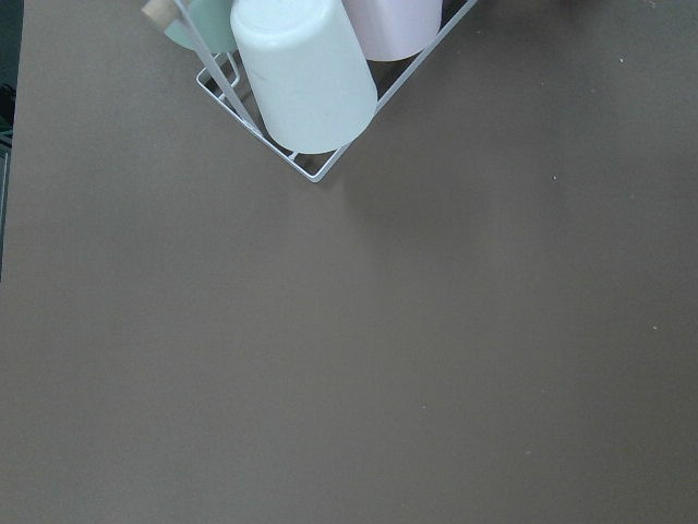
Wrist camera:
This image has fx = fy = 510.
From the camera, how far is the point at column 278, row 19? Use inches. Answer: 9.9 inches from the camera.
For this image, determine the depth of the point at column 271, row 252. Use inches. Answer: Around 15.7 inches.
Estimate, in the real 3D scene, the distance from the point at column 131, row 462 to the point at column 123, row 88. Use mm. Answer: Estimated: 302 millimeters.
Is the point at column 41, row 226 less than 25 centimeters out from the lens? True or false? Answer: false
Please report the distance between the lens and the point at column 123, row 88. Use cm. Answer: Somewhere near 42.5 centimeters.
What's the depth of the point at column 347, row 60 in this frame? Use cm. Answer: Estimated at 27.6 centimeters.
